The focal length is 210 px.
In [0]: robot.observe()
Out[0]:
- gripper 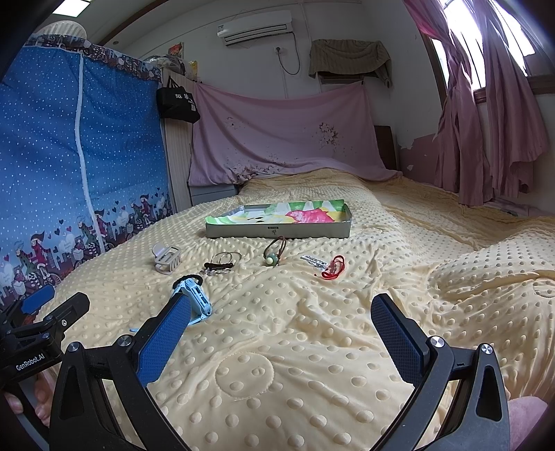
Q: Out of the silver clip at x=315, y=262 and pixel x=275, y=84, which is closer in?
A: silver clip at x=315, y=262
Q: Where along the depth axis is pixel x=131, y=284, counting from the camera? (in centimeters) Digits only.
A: 30.6
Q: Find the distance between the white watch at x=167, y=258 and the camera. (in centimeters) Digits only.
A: 35.7
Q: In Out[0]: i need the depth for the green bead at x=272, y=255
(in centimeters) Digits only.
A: 35.4
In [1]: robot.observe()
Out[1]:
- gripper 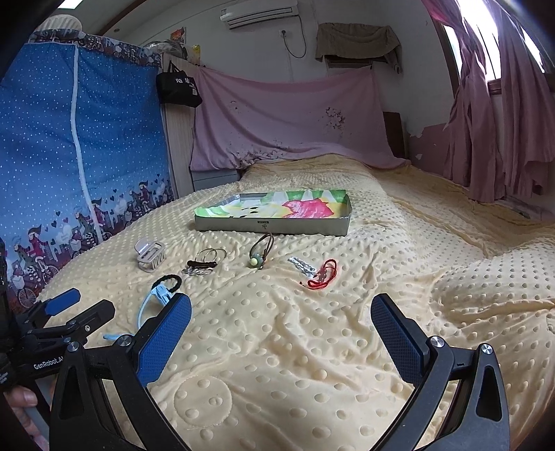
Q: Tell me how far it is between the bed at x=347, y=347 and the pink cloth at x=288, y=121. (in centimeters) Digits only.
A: 185.7
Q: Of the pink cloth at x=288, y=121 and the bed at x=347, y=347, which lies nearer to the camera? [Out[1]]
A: bed
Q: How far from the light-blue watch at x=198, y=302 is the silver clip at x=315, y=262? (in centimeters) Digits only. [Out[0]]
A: 18.0
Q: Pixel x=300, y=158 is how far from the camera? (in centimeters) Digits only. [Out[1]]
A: 148.1
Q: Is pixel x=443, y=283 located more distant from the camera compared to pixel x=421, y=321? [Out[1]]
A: yes
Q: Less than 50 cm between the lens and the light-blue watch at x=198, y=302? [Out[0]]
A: yes
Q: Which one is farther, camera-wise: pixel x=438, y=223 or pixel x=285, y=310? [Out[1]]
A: pixel x=438, y=223
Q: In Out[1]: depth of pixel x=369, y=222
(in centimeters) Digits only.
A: 43.5
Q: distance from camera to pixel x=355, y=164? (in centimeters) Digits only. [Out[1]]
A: 129.3
